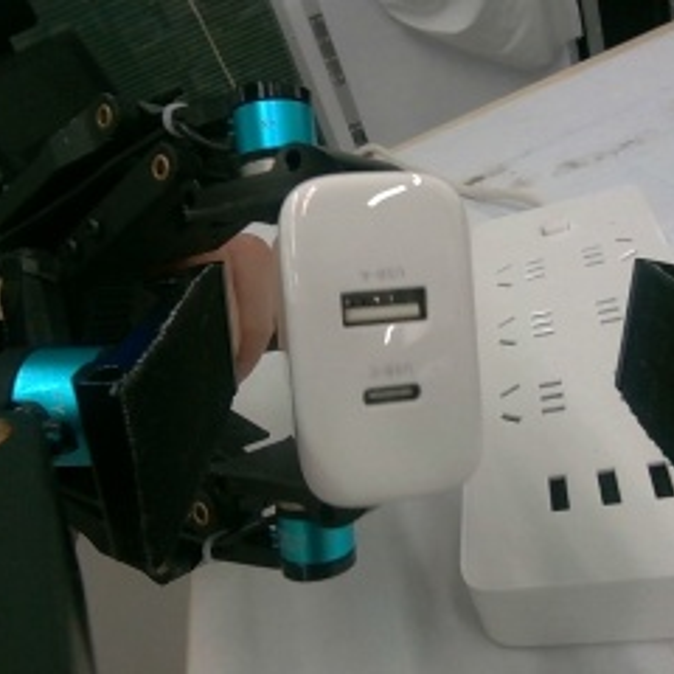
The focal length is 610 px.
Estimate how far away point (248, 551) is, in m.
0.135
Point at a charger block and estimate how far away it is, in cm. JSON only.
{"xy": [599, 557], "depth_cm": 15.6}
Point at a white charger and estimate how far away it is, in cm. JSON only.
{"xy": [377, 321], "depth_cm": 8.7}
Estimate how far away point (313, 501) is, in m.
0.109
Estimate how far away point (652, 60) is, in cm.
52.7
